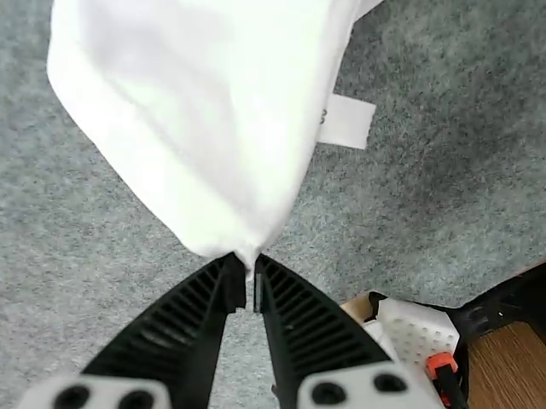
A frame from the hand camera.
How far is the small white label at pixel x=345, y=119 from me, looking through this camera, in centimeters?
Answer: 17.4 centimeters from the camera.
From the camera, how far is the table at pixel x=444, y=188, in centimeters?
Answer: I'd say 20.4 centimeters.
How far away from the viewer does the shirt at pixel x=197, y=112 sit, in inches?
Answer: Somewhere near 6.0 inches.
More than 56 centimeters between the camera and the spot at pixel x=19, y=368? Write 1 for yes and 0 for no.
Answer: 0
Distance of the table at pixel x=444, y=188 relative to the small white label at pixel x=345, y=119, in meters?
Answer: 0.072 meters
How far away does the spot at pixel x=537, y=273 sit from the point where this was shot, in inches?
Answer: 9.7 inches or so.
